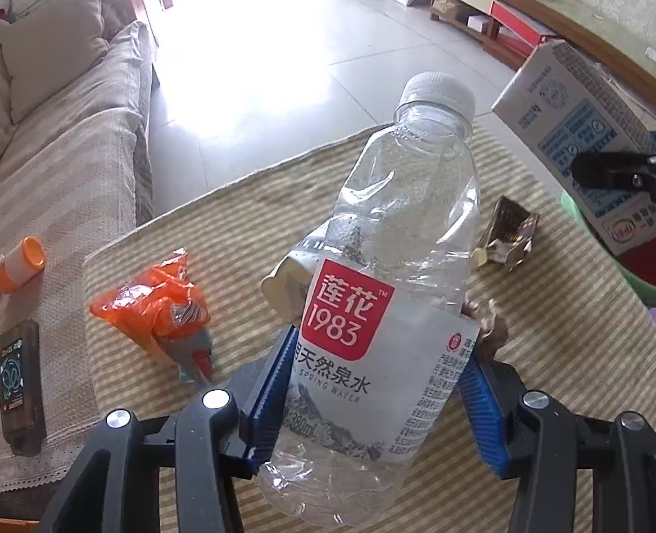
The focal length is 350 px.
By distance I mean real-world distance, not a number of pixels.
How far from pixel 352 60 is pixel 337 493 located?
5.331 ft

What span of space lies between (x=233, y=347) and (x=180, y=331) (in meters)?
0.057

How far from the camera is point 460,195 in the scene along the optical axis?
10.5cm

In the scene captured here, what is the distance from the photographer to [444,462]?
0.237 meters

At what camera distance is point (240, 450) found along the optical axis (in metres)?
0.069

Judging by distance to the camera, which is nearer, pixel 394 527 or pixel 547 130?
pixel 547 130

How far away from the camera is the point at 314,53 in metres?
1.442

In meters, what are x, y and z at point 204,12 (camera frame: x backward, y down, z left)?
(-2.081, -1.976, 1.078)

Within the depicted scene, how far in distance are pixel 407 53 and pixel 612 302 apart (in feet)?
5.003

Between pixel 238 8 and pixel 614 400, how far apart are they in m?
2.865

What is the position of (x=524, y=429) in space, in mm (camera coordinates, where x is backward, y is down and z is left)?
(-65, 40, -44)

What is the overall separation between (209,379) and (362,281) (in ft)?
0.812

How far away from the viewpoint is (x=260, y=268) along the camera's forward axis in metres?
0.343

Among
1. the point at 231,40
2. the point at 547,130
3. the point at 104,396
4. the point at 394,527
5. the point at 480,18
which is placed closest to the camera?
the point at 547,130

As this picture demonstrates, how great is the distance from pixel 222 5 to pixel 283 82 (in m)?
1.640

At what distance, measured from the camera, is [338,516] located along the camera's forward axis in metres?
0.106

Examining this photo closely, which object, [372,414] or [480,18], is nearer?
[372,414]

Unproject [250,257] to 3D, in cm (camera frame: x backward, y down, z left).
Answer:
(-35.1, -0.8, 8.0)

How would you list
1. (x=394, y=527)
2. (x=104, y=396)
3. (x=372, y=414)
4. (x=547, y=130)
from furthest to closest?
(x=104, y=396), (x=394, y=527), (x=547, y=130), (x=372, y=414)

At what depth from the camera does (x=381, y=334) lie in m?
0.091

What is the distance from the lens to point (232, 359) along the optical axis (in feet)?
0.984

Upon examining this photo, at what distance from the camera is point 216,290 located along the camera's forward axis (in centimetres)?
33.6

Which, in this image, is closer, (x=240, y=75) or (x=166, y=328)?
(x=166, y=328)
